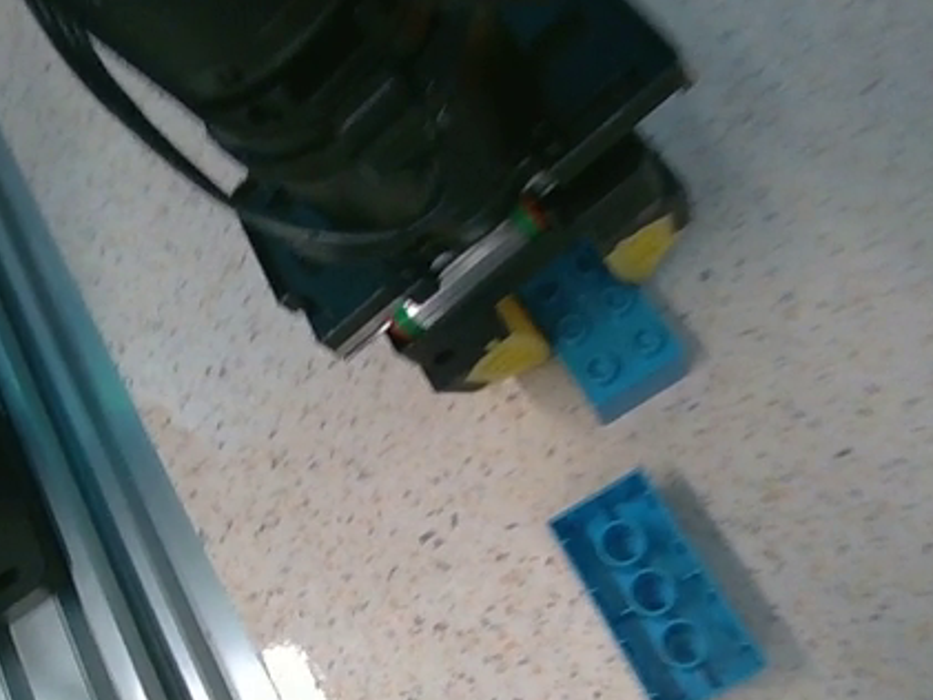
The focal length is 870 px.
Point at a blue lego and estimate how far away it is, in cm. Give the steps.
Position in the image: (690, 650)
Edge pixels: (600, 493), (716, 694)
Span in the image = √((716 − 600)² + (694 − 493)²) = 232 px
Physical span ≈ 6.3 cm
Distance from the camera = focal length × physical span / span in the image = 870 × 6.3 / 232 = 23.6 cm
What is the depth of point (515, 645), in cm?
26.3
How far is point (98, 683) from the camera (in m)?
0.295
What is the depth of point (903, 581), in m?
0.240
